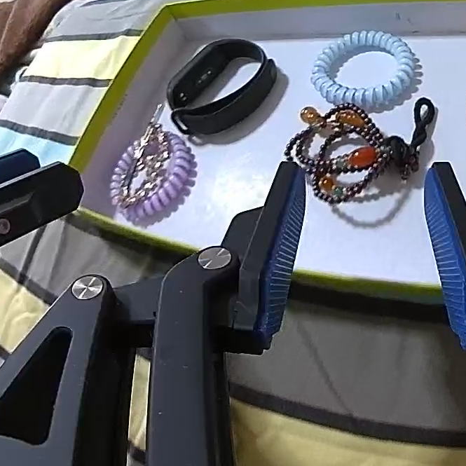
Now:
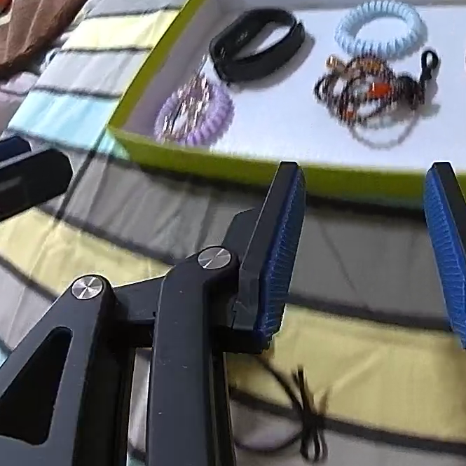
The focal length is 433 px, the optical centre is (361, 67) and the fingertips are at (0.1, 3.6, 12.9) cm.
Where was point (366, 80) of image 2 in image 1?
[347, 139]
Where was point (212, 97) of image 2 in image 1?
[171, 152]
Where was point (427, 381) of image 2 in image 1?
out of view
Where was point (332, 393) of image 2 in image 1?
out of view
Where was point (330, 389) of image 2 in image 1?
out of view
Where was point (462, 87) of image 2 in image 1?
[463, 146]
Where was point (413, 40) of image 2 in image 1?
[404, 84]
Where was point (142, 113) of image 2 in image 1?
[98, 166]
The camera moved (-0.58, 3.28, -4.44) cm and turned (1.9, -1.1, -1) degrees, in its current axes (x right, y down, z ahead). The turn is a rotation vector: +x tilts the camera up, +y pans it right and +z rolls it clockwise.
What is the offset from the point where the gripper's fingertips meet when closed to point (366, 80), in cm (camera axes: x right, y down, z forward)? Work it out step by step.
Same point in image 1: (347, 139)
Lens distortion: small
Without the rotation = (347, 139) rotated by (-1.9, 1.1, 1) degrees = (354, 154)
Parallax in y = 154 - 80 = 74 px
Pixels from centre = 154 - 67 = 87 px
Depth = (focal length * move down - pixels from centre * move ahead) / parallax = (433 * 3.28 - 87 * (-4.44)) / 74 = (1420.24 - (-386.28)) / 74 = 1806.52 / 74 = 24.4 cm
Right of the camera = (x - centre x) * depth / focal length = (366 - 361) * 24.4 / 433 = 0.3 cm
Down from the camera = (y - centre y) * depth / focal length = (80 - 67) * 24.4 / 433 = 0.7 cm
From the fingertips = (right, down, depth) - fingertips = (0.3, 0.7, 24.4) - (0.1, 3.6, 12.9) = (0.2, -2.9, 11.5) cm
Would the fingertips close on that exact spot? no
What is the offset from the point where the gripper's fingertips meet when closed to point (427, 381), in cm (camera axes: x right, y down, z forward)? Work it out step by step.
Same point in image 1: out of view, so can't triangulate
Depth by eye ≈ 13.5 cm
Right of the camera ≈ 2.6 cm
Down from the camera ≈ 12.3 cm
From the fingertips = (right, down, depth) - fingertips = (2.6, 12.3, 13.5) - (0.1, 3.6, 12.9) = (2.5, 8.7, 0.6) cm
Would the fingertips close on that exact spot? no
